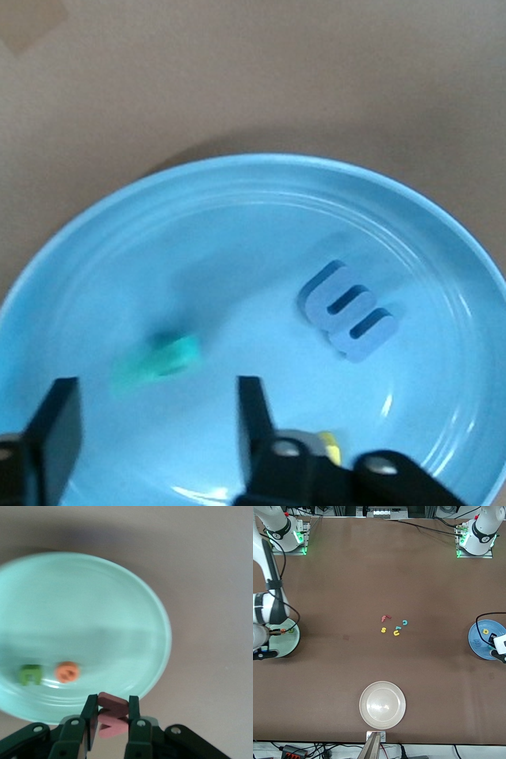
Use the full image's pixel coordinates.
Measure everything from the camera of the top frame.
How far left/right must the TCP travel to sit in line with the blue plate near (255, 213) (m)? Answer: right: 0.033 m
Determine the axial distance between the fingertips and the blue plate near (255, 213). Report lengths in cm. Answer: 2.6 cm
